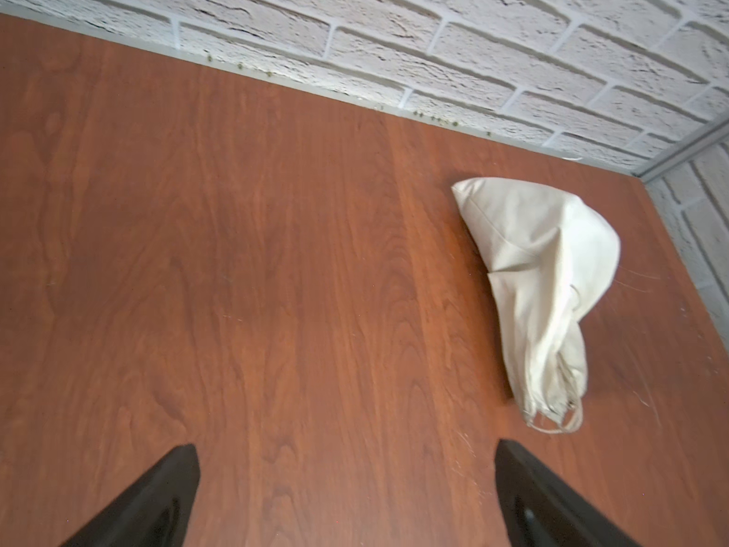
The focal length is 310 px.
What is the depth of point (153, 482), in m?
0.076
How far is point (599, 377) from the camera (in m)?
0.402
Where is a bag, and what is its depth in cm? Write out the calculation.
Pixel: (548, 245)
Edges: (497, 312), (613, 277)
Apparent size = √((613 - 497)² + (312 - 277)²) = 121 px
Actual size ≈ 13.7 cm
Distance from the camera = focal length × actual size / apparent size = 310 × 13.7 / 121 = 35.1 cm
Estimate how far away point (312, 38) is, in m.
0.402
